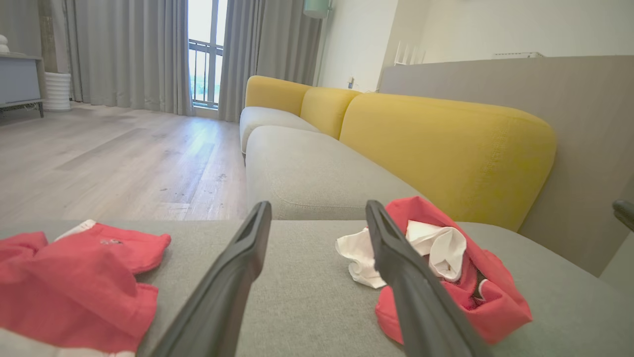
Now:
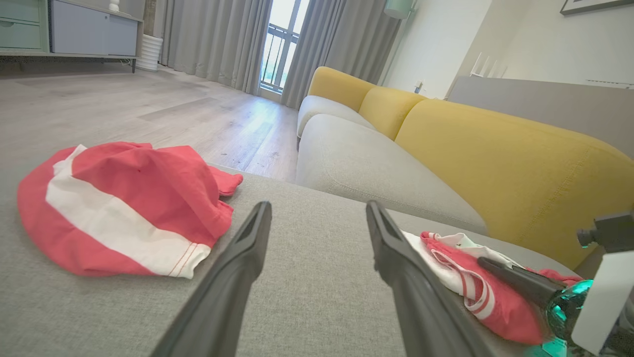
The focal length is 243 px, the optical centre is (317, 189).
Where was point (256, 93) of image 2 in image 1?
[190, 113]
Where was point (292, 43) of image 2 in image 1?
[218, 56]
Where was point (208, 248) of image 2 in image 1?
[131, 353]
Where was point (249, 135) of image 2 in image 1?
[190, 161]
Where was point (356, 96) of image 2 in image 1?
[294, 100]
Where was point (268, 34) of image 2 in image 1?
[190, 51]
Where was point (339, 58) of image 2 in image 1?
[269, 64]
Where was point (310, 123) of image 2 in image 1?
[252, 137]
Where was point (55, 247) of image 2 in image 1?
out of view
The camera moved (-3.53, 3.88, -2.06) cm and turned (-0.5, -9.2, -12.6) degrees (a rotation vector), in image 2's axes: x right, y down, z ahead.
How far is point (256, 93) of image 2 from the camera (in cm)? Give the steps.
Match in image 1: (190, 113)
Lens distortion: small
With the camera's turn undone = (190, 113) rotated by (0.5, 9.2, 12.6) degrees = (254, 95)
Disparity in x = 254 − 256 = -2 px, too small to triangulate
Estimated depth ≈ 346.8 cm
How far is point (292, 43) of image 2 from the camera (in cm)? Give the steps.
Match in image 1: (218, 56)
Lens distortion: small
With the camera's turn undone = (218, 56) rotated by (0.5, 9.2, 12.6) degrees = (290, 45)
Disparity in x = 290 − 292 = -2 px, too small to triangulate
Estimated depth ≈ 337.7 cm
